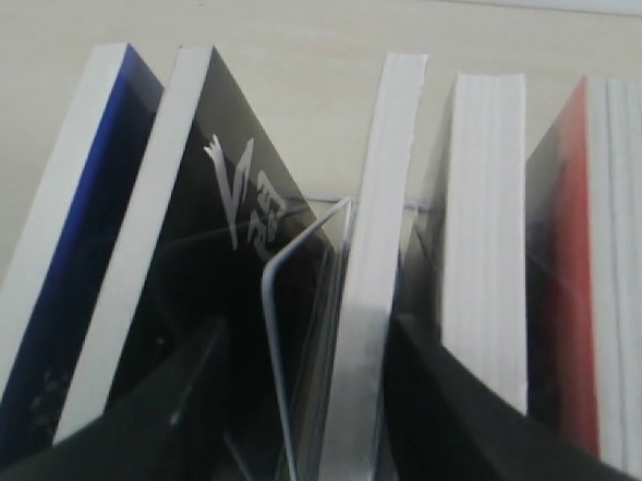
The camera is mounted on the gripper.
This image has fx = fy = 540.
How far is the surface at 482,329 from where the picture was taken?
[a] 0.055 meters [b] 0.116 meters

b

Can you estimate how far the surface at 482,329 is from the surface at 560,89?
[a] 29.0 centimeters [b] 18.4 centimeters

a

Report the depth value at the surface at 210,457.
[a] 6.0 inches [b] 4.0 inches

b

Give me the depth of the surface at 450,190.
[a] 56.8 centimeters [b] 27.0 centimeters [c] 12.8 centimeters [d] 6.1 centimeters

c

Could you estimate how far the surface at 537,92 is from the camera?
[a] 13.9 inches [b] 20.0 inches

a

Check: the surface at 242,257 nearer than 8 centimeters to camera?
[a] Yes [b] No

b

